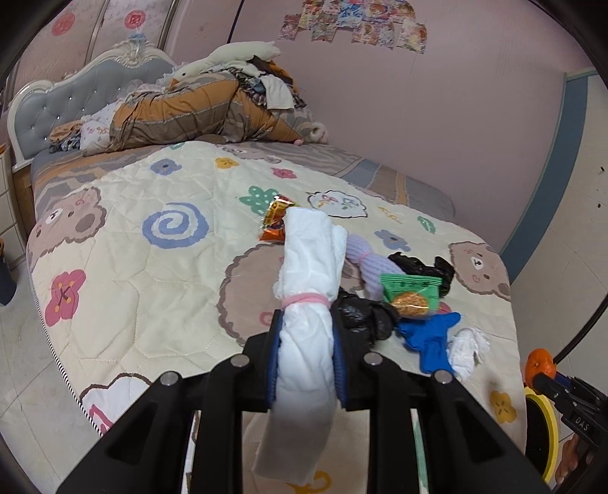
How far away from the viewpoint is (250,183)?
1.579 ft

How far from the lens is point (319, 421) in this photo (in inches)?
3.15

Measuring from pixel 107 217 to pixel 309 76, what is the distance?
185.2cm

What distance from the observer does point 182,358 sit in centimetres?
17.5

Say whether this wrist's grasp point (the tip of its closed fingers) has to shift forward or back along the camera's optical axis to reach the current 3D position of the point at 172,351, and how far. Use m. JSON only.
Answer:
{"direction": "forward", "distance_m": 0.049}

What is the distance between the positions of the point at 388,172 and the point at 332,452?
154.7cm

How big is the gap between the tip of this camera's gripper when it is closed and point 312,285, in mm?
25

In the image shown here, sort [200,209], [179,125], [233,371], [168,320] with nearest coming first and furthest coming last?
[233,371] < [168,320] < [200,209] < [179,125]

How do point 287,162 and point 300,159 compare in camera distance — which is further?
point 300,159

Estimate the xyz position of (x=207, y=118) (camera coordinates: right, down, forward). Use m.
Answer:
(-0.471, -0.683, 0.918)

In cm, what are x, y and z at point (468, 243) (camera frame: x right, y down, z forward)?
(44.9, -4.2, 52.5)

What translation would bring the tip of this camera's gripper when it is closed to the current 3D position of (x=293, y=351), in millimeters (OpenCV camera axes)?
(-4, 3, -40)

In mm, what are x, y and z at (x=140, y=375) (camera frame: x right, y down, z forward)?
(-145, 103, 150)

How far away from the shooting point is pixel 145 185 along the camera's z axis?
14.43 inches

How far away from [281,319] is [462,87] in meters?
1.865

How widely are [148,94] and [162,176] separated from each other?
857 mm

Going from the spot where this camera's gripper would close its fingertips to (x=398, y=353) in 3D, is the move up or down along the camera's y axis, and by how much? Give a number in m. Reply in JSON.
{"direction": "down", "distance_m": 0.077}

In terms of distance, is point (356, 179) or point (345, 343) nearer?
point (345, 343)

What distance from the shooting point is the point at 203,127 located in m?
0.939

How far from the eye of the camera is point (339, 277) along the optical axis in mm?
127

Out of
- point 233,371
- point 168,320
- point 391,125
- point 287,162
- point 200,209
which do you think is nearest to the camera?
point 233,371

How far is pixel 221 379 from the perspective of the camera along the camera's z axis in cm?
6.6

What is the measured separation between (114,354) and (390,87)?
1.886 metres

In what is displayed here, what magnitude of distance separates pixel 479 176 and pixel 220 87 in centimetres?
172.0

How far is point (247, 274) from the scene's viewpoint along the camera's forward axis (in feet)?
0.930

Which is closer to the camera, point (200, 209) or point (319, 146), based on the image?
point (200, 209)

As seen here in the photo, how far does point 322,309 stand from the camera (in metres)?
0.108
